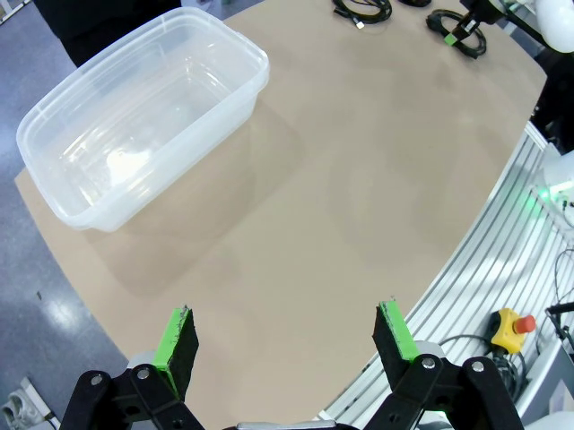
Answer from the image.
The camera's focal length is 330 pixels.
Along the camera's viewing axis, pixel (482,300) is 0.608 m out.
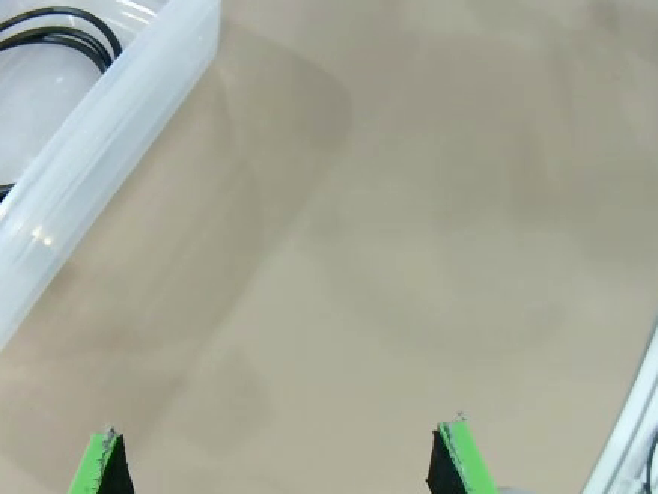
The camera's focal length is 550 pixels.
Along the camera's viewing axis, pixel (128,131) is 0.301 m out.
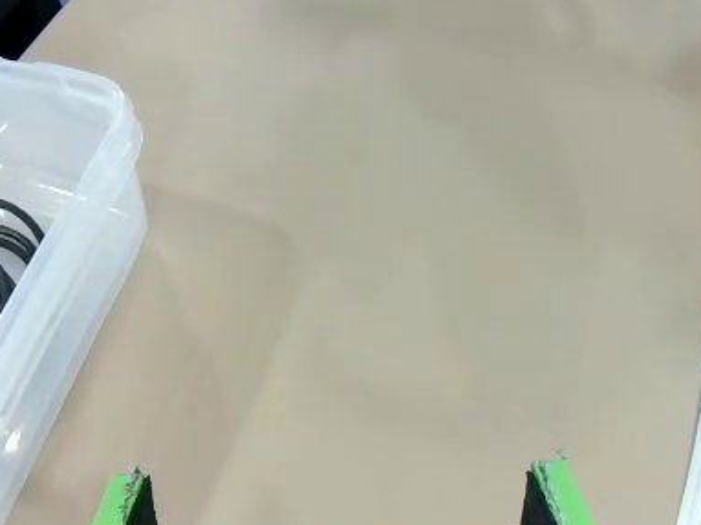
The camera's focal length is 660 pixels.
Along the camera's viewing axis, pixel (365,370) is 0.390 m out.
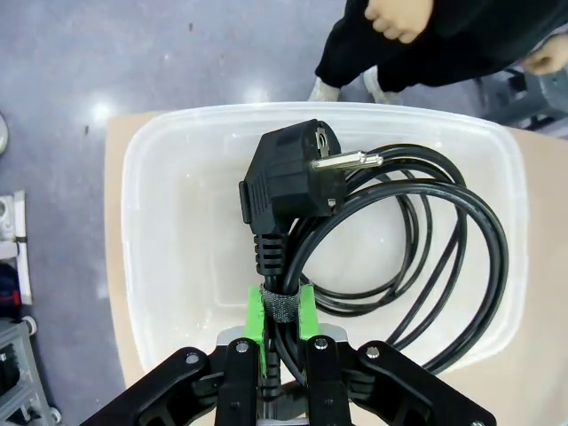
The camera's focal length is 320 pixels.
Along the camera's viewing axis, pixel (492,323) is 0.249 m out.
